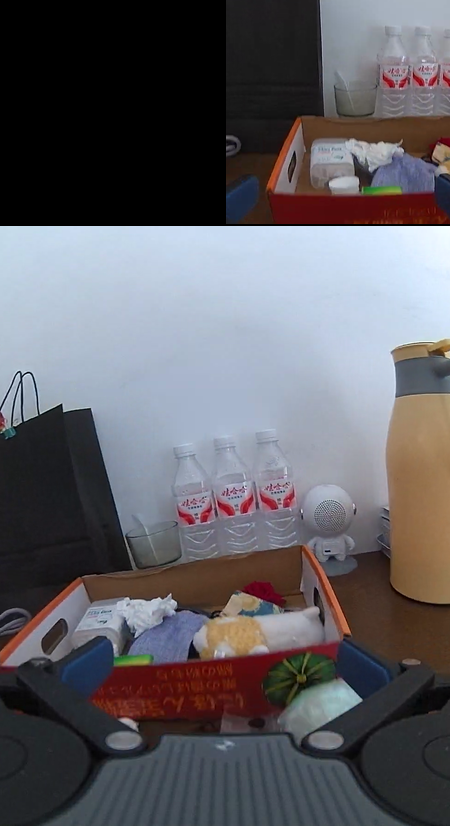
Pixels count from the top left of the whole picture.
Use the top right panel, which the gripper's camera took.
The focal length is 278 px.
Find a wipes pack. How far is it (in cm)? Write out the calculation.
Pixel: (330, 162)
Opposite edges: (310, 164), (353, 164)
Size in the image = 353 - 310 = 43 px
Real size: about 6.2 cm
Depth = focal length * real size / size in the image = 278 * 6.2 / 43 = 40.1 cm
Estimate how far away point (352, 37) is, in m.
0.57
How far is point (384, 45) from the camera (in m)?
0.55
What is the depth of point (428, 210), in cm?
28.0
